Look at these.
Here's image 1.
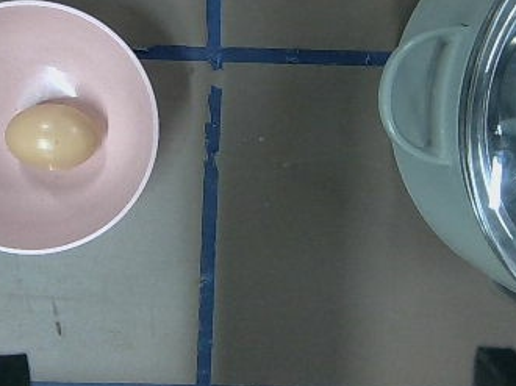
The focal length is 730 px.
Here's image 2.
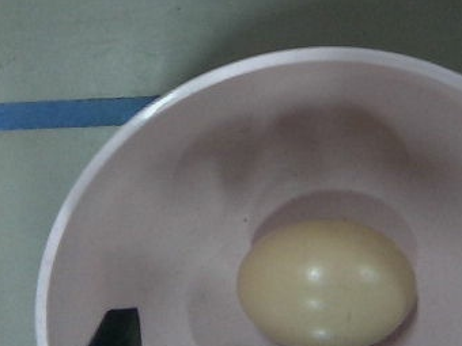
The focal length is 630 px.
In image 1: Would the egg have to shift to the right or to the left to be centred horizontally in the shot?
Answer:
right
